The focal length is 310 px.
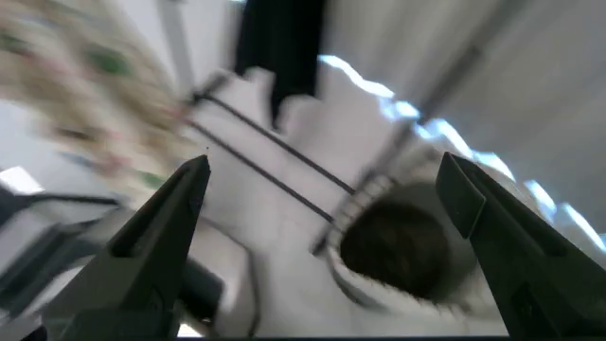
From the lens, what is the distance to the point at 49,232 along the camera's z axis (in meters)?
0.472

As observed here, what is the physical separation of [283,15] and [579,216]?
1.459 m

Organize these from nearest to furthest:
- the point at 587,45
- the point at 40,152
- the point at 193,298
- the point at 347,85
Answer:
1. the point at 193,298
2. the point at 587,45
3. the point at 40,152
4. the point at 347,85

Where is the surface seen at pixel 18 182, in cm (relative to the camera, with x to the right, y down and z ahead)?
(-90.3, 4.0, 96.9)

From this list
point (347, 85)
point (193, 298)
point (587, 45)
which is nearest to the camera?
point (193, 298)

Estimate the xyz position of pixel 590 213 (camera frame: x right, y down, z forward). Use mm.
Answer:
(1173, 178, 1231)

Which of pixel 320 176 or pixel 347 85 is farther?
pixel 347 85

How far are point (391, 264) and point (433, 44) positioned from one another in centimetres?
83.9

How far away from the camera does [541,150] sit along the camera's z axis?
118.4cm

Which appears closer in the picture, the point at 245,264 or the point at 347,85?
the point at 245,264

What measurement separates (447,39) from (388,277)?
88.6 centimetres

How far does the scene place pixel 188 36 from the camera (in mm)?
1343

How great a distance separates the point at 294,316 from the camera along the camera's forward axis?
3.071 feet

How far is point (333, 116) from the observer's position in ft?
4.215

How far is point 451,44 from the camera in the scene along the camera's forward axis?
1.146m

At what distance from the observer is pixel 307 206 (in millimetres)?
1096

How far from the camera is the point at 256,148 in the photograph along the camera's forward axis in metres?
1.164

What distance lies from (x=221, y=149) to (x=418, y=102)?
0.882m

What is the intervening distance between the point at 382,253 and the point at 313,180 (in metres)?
0.350

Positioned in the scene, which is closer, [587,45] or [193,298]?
[193,298]

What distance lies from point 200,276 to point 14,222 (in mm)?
364

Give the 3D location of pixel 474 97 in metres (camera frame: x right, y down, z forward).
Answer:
(0.707, -0.296, 1.246)

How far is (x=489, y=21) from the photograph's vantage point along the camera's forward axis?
1.009 meters
